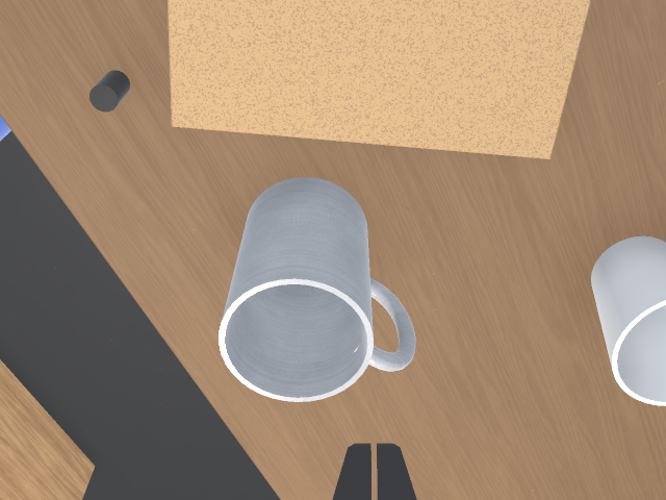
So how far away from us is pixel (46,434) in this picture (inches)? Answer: Approximately 68 inches.
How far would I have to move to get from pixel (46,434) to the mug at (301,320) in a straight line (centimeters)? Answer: Around 151 centimeters.
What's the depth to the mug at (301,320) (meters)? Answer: Depth: 0.44 meters.
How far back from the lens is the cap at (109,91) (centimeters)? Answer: The depth is 38 centimeters.
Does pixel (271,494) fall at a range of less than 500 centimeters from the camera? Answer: yep
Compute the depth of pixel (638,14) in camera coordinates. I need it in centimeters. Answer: I'd estimate 38 centimeters.
